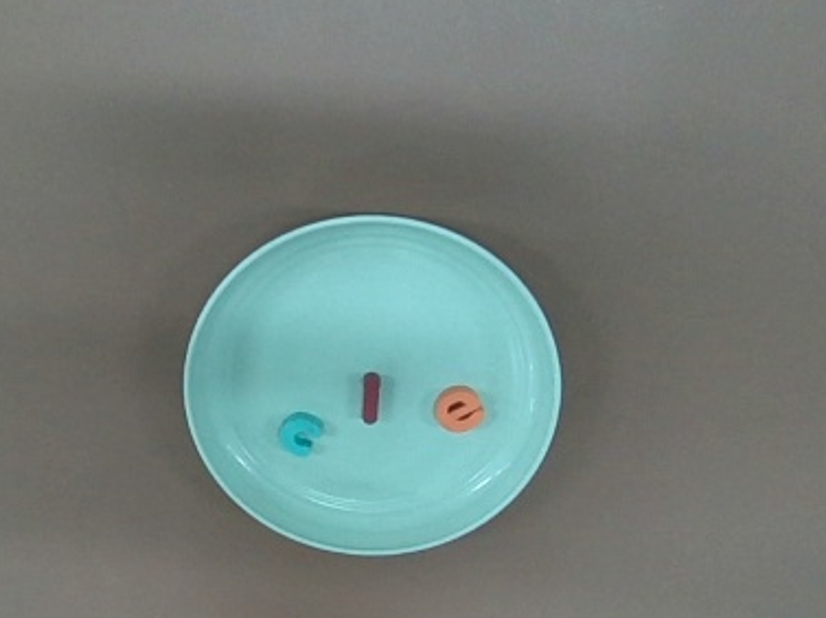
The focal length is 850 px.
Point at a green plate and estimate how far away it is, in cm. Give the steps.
Pixel: (351, 296)
Edge pixels: (185, 384), (559, 384)
Size in pixels = 559 - 185 = 374 px
Physical size ≈ 19.5 cm
Distance from the camera = focal length · physical size / size in pixels = 850 · 19.5 / 374 = 44.3 cm
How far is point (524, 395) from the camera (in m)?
0.45
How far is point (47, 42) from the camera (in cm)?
40.1
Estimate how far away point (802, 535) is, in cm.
49.2
